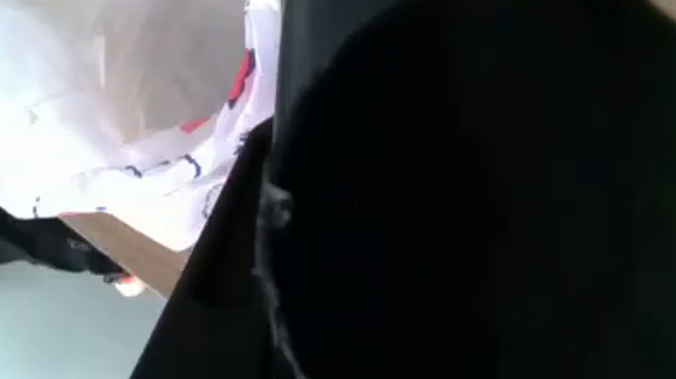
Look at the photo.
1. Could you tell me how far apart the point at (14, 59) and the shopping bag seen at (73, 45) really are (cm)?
4.2 centimetres
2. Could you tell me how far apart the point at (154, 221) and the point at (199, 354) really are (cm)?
26.2 centimetres
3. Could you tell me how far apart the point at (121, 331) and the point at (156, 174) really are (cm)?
118.6 centimetres
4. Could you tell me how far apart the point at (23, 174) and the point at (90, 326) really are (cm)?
121.6 centimetres
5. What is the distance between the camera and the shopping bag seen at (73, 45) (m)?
0.378 metres
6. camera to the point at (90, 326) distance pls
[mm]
1376 millimetres
